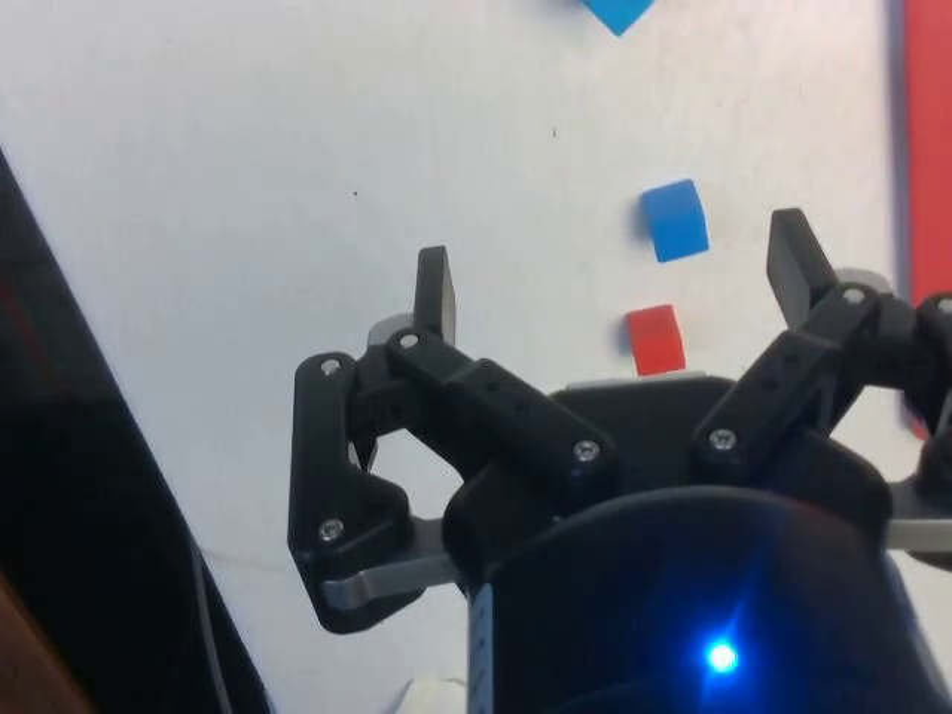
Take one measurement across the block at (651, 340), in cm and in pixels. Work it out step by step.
Physical size ≈ 2.8 cm
Edges: (631, 345), (680, 335)
Size in the image = sqrt((680 - 631)^2 + (345 - 335)^2) = 50 px
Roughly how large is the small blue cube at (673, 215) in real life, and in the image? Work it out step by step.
Physical size ≈ 4.0 cm
Edges: (666, 187), (685, 257)
Size in the image = sqrt((685 - 666)^2 + (257 - 187)^2) = 73 px
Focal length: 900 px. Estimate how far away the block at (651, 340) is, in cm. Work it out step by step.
Distance = focal length * physical size / size in the image = 900 * 2.8 / 50 = 50.4 cm
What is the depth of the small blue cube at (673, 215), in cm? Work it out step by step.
Distance = focal length * physical size / size in the image = 900 * 4.0 / 73 = 49.3 cm
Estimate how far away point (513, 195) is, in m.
0.50
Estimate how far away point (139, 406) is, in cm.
59.7
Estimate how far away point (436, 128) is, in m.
0.48
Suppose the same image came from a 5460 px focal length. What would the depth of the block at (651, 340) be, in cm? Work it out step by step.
Distance = focal length * physical size / size in the image = 5460 * 2.8 / 50 = 305.8 cm
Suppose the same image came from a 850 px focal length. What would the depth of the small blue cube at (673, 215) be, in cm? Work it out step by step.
Distance = focal length * physical size / size in the image = 850 * 4.0 / 73 = 46.6 cm
